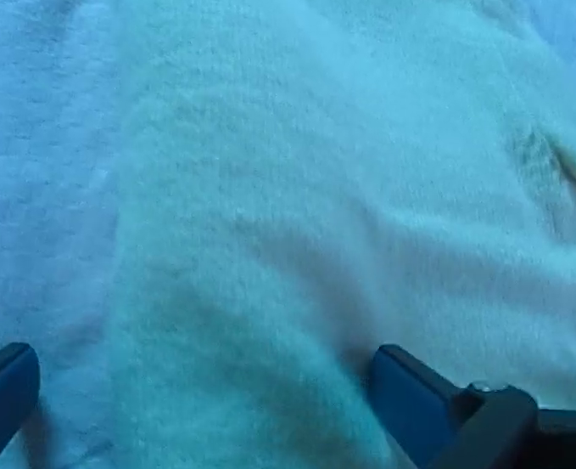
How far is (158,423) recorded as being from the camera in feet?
0.417

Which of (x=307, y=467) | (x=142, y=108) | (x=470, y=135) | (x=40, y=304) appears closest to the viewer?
(x=307, y=467)

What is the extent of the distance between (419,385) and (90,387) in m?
0.079

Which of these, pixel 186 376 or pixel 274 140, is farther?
pixel 274 140

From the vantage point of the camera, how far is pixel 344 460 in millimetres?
133

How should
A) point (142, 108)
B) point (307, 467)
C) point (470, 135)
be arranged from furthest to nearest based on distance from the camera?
point (470, 135)
point (142, 108)
point (307, 467)

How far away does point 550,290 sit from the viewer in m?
0.199

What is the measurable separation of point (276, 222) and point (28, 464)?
84mm

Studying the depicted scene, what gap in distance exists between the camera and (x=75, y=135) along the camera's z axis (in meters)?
0.177

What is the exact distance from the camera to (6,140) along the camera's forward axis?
0.167 metres

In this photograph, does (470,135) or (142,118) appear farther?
(470,135)

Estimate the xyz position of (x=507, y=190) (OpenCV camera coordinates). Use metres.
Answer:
(0.079, -0.015, 0.216)

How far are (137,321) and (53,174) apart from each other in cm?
5.6

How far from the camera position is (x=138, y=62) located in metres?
0.182

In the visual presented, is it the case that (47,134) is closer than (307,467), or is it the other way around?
(307,467)

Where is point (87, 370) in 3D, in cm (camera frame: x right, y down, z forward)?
(-4.9, 3.4, 14.9)

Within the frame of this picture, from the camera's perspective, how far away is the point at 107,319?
15.7 cm

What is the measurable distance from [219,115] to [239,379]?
0.074 meters

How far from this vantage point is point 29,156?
16.7cm

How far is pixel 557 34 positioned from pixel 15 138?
12.69 inches

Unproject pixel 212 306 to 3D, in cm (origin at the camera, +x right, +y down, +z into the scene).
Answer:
(-1.7, 1.6, 13.9)

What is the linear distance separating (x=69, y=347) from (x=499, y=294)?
0.127 m

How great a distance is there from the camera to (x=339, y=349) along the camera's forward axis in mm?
150
